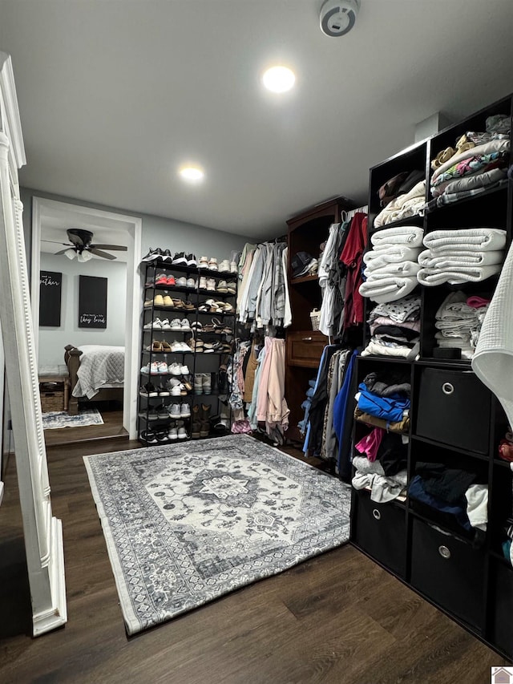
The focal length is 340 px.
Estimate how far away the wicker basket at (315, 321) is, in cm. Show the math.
Edge pixels: (315, 308), (313, 331)
Real span ≈ 21.8 cm
Span in the image = √((315 − 313)² + (331 − 308)²) = 23 px
Depth = focal length × real span ÷ span in the image = 340 × 21.8 ÷ 23 = 322.3 cm
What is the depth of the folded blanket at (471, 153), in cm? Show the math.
Edge pixels: (433, 174), (508, 141)
Real span ≈ 33.8 cm
Span in the image = √((508 − 433)² + (174 − 141)²) = 82 px
Depth = focal length × real span ÷ span in the image = 340 × 33.8 ÷ 82 = 140.1 cm
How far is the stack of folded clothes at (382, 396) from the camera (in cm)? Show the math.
Edge pixels: (355, 399), (410, 399)
Real span ≈ 27.8 cm
Span in the image = 410 − 355 = 55 px
Depth = focal length × real span ÷ span in the image = 340 × 27.8 ÷ 55 = 171.9 cm
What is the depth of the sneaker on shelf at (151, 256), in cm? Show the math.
Edge pixels: (142, 257), (161, 255)
Real span ≈ 20.3 cm
Span in the image = √((161 − 142)² + (257 − 255)²) = 19 px
Depth = focal length × real span ÷ span in the image = 340 × 20.3 ÷ 19 = 363.3 cm
